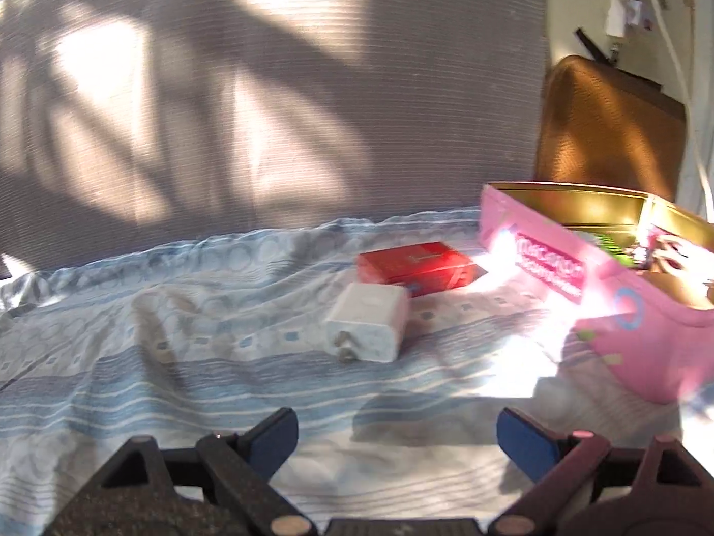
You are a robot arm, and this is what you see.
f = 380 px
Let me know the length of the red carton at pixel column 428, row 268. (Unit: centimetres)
10.0
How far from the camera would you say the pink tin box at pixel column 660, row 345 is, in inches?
7.6
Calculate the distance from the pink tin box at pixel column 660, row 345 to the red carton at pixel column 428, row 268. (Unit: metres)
0.191
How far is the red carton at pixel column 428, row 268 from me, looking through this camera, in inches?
12.3
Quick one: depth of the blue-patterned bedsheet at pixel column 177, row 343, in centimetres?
23.7
